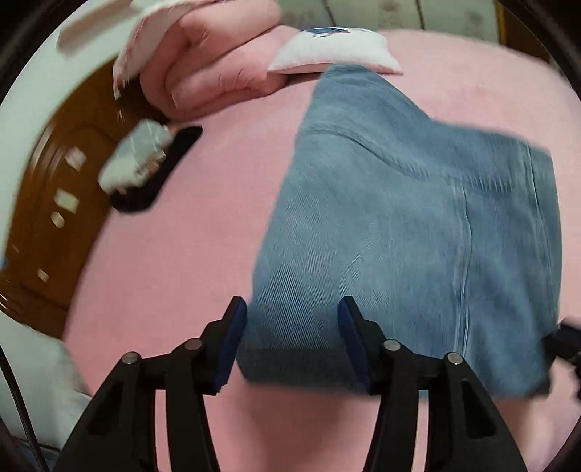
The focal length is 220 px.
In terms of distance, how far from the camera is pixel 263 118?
0.502m

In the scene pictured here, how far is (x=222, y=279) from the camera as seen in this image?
1.037 feet

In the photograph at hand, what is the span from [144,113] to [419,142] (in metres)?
0.906

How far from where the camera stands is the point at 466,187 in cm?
14.0

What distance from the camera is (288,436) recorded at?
0.187 m

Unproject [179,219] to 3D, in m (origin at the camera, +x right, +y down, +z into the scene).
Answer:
(-0.230, -0.055, 0.430)

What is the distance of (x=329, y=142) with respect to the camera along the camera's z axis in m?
0.152

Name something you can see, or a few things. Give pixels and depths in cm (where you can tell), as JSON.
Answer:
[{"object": "brown wooden door", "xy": [47, 203]}, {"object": "pink quilt", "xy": [214, 69], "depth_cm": 49.7}, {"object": "white pillow", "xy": [334, 51]}]

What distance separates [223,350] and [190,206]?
41.9 centimetres

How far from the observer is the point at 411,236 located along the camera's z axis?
139 mm

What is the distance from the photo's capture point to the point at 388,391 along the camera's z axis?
0.169ft

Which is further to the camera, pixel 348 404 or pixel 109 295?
pixel 109 295

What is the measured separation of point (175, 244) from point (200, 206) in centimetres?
8.9

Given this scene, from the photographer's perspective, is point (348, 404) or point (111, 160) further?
point (111, 160)

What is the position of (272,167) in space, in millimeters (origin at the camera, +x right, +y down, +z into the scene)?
(-30, -141, 388)

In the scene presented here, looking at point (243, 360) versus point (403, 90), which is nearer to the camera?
point (243, 360)

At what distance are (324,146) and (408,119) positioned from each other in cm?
11.0

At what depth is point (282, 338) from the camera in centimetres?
11.3
